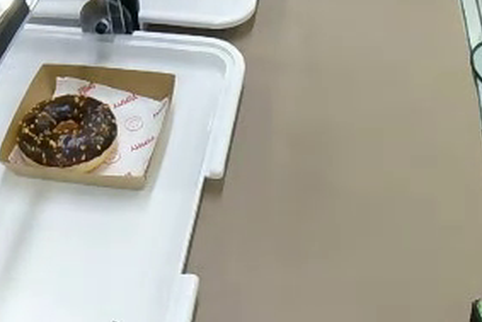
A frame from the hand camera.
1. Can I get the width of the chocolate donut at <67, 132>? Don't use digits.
Nine centimetres
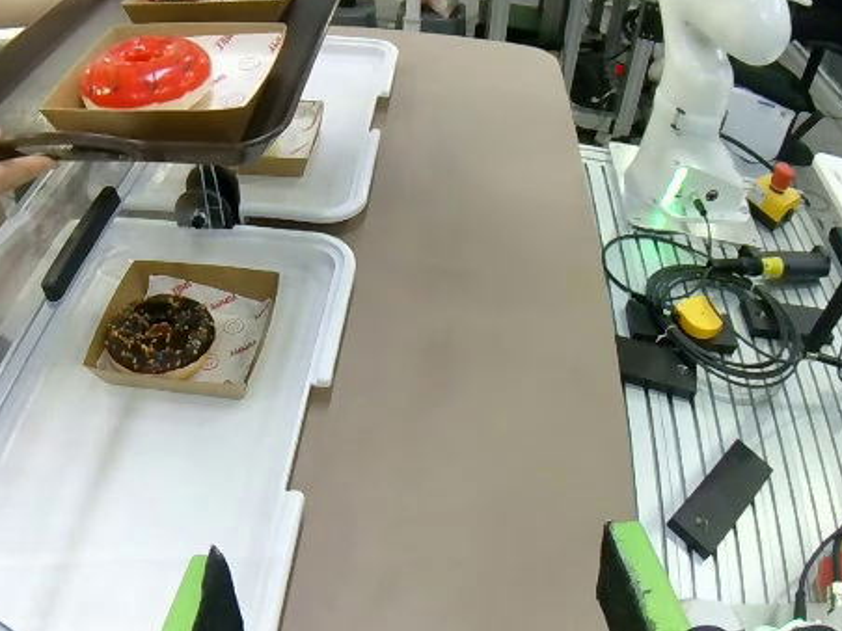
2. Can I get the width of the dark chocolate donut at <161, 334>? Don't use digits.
Nine centimetres
